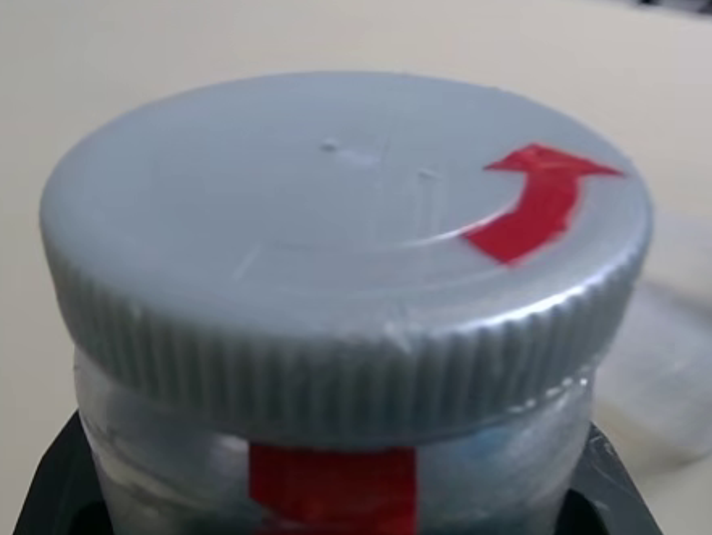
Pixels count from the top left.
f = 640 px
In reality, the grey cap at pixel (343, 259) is 5.7 centimeters wide.
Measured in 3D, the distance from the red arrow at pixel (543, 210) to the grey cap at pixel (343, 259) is 2.2 centimeters.
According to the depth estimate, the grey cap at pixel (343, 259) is 5.7 centimeters from the camera.
